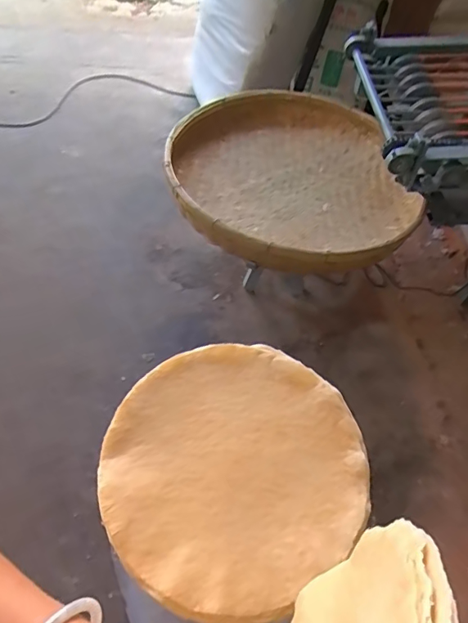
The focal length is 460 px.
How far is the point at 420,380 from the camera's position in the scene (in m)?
1.527

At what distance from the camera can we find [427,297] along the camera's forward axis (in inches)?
67.31

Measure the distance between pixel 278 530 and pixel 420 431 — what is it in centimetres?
100.9

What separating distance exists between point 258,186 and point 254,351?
0.852 metres

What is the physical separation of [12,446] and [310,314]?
1034 millimetres

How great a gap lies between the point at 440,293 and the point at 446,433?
527 mm

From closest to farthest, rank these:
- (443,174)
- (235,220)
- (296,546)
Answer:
(296,546) < (443,174) < (235,220)

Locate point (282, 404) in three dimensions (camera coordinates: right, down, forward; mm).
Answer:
(73, 140, 701)

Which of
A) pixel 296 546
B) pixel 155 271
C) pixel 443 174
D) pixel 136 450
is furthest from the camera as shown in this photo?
pixel 155 271

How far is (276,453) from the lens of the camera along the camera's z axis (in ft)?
2.161

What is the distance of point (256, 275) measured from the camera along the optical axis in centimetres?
166.0

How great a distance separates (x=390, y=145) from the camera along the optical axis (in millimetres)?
1147

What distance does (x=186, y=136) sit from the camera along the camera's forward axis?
1429 millimetres

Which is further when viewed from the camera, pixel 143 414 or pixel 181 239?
pixel 181 239

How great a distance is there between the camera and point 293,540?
597mm

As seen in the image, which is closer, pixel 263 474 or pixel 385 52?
pixel 263 474

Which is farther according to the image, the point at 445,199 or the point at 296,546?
the point at 445,199

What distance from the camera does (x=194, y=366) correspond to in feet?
2.378

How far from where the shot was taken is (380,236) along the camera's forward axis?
1.369 m

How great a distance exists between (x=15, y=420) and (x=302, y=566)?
3.817ft

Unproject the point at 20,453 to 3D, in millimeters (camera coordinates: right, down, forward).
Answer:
(-619, 411, 1344)

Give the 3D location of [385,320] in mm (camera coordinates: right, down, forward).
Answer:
(536, 30, 1642)

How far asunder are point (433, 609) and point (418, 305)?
5.068 ft
